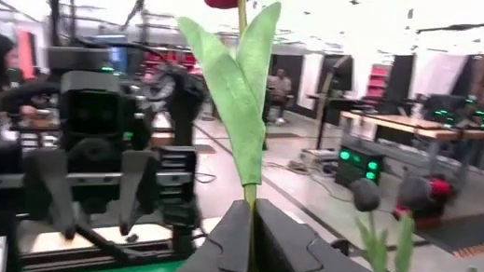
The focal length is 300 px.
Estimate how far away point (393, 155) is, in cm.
320.6
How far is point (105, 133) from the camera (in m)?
0.261
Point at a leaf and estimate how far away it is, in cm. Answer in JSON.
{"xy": [253, 56], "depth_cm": 12.7}
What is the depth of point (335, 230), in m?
2.564
